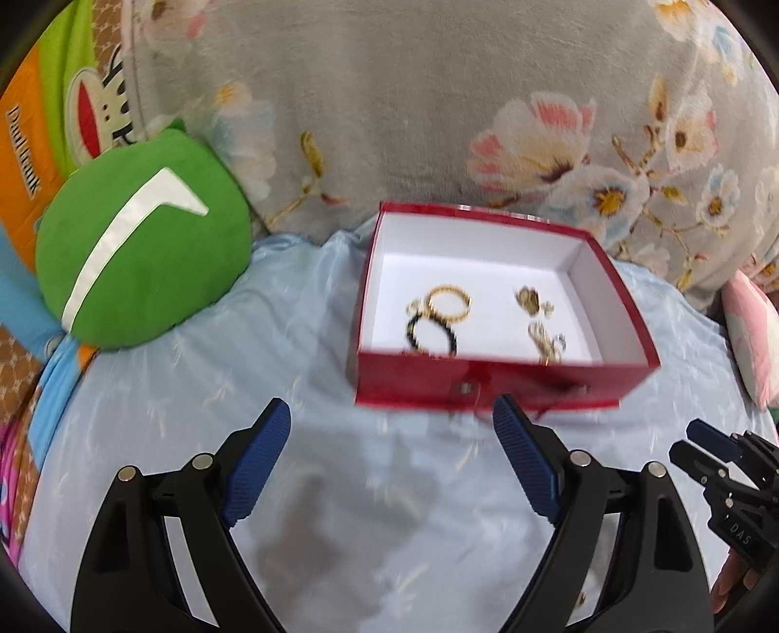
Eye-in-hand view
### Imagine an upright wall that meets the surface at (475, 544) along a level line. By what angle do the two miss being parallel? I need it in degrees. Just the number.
90

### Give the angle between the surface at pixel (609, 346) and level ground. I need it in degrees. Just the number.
87

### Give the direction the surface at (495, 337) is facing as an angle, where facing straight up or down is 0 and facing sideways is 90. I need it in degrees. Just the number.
6

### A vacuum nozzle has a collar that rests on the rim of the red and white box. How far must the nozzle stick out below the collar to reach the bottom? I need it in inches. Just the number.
3.6

